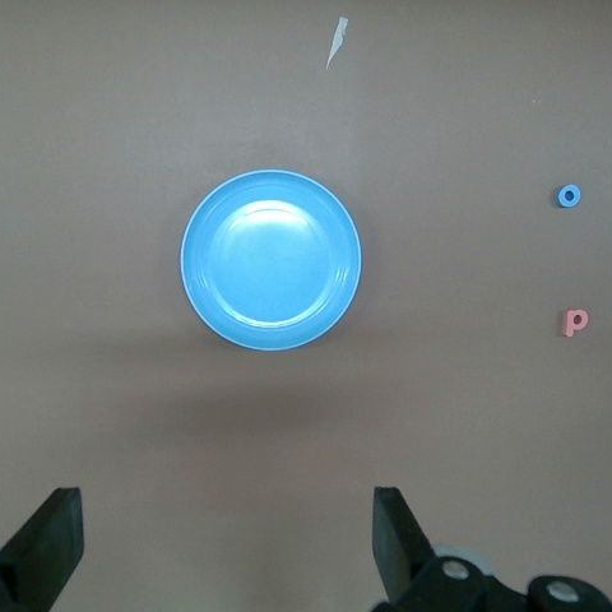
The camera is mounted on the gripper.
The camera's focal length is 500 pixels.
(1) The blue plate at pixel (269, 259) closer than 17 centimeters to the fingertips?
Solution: no
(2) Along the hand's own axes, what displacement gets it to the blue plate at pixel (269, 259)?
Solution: right: 2.0 centimeters; up: 8.6 centimeters; forward: 40.4 centimeters
